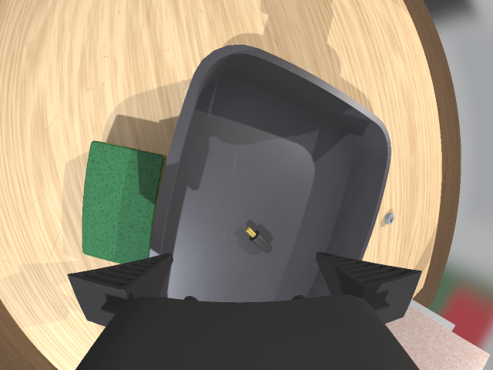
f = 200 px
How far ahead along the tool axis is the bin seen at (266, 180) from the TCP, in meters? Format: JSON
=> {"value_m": 0.072}
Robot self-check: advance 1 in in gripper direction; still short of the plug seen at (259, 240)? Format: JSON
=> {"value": true}
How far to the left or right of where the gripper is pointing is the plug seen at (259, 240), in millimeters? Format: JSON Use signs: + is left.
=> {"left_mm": -13}
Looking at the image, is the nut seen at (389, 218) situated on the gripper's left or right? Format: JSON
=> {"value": "right"}
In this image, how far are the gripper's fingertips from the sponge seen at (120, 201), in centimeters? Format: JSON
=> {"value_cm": 9.4}
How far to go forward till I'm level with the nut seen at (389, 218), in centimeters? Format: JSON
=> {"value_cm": 12.5}
